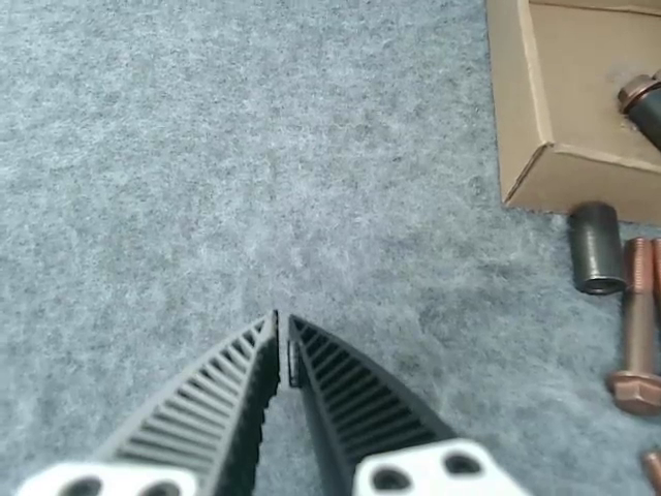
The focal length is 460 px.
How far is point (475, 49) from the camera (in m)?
0.24
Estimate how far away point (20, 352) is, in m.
0.17
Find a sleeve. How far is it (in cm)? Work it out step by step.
Location: (596, 248)
Opposite edges: (590, 201), (601, 294)
Apparent span = sqrt((601 - 590)**2 + (294 - 201)**2) = 94 px
Actual span ~ 3.7 cm
Distance = focal length * actual span / apparent span = 460 * 3.7 / 94 = 18.1 cm
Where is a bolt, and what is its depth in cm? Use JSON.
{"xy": [636, 331], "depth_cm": 16.4}
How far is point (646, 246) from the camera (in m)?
0.18
